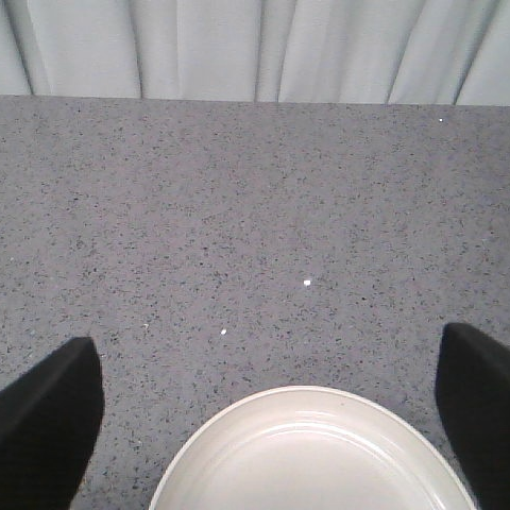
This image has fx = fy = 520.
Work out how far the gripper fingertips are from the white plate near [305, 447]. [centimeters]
Around 25.4 cm.
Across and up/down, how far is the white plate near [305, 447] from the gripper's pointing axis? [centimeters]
Right 2.9 cm, then down 18.8 cm.
